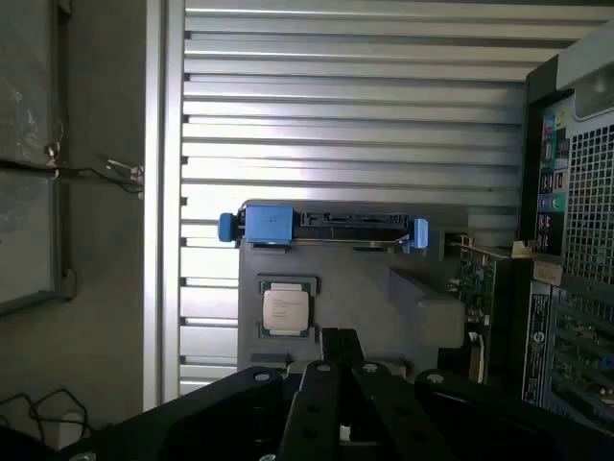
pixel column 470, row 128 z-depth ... 36.3 cm
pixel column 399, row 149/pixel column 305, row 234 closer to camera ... Pixel column 305, row 234
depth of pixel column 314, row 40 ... 36.2 cm
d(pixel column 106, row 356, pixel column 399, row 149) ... 123.4 cm
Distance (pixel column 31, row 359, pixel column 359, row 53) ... 143.2 cm
